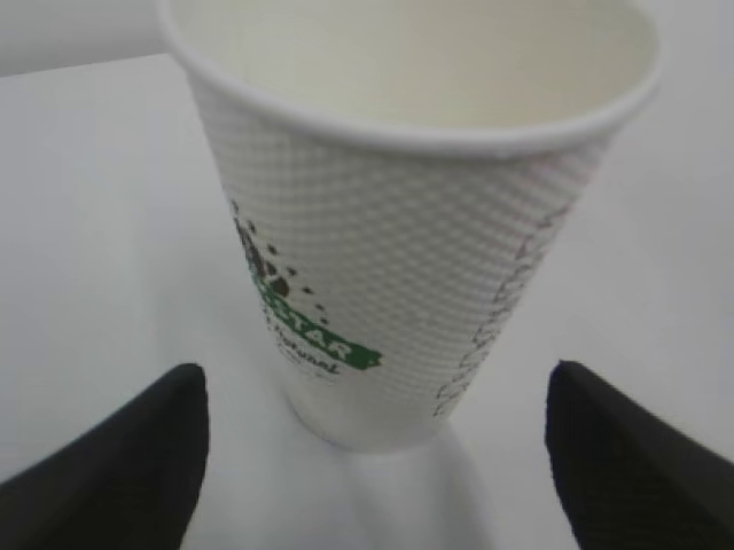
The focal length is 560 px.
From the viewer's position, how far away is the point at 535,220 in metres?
0.089

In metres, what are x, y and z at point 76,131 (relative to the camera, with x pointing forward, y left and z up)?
(0.265, 0.135, 0.058)

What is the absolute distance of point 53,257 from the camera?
21.1cm

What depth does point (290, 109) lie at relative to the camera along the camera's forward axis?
7.1cm

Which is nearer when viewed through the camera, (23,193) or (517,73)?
(517,73)

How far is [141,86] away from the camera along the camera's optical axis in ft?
0.971

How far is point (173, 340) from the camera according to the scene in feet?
0.616

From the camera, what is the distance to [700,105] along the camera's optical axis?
0.311m

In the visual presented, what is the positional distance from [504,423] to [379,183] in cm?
12.2

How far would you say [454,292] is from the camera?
9.8 cm

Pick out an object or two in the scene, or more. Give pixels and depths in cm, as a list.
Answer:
- cup (403, 251): 8.7 cm

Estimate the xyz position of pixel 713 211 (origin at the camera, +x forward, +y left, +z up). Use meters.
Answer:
(0.247, -0.151, 0.020)

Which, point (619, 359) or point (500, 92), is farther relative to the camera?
point (619, 359)

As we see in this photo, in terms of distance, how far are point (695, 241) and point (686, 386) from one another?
7.6cm

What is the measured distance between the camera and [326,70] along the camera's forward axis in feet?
0.458

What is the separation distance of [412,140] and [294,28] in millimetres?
74

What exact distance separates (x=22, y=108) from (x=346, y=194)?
265mm

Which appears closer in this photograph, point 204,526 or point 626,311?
point 204,526
